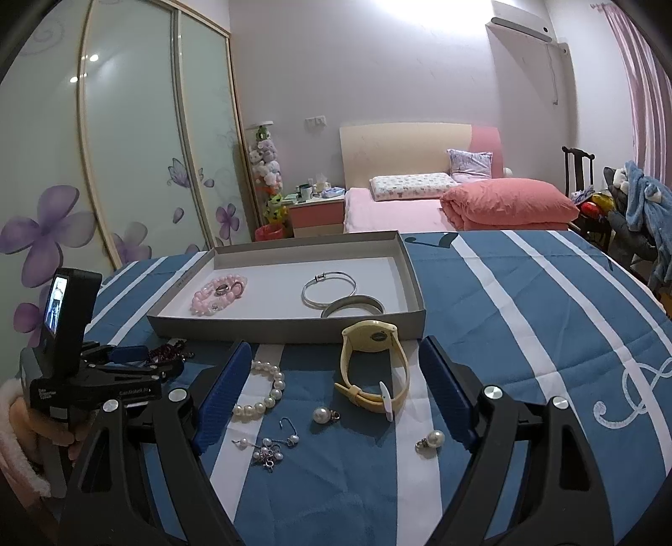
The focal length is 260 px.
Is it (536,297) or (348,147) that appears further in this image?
(348,147)

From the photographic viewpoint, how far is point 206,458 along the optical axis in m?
0.14

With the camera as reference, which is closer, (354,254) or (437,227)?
(354,254)

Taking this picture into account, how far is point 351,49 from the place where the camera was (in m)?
1.61

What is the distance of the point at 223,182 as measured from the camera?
1767 mm

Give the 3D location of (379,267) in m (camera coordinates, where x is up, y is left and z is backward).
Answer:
(0.007, -0.063, -0.365)

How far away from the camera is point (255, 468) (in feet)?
0.45

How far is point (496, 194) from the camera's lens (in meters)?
1.01

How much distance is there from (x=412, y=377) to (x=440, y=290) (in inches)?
5.50

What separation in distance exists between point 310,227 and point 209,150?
1.00 metres

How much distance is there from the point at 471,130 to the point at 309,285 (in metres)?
2.28

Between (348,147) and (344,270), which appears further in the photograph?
(348,147)

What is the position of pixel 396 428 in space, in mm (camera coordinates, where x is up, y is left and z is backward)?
(-112, -44, -158)

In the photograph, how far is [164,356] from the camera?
237 millimetres

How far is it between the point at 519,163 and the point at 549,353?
261.0 centimetres

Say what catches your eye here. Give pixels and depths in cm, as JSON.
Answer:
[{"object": "yellow watch", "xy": [374, 361], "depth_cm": 22.0}]

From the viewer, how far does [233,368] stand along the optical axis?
0.10 metres

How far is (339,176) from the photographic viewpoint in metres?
2.17
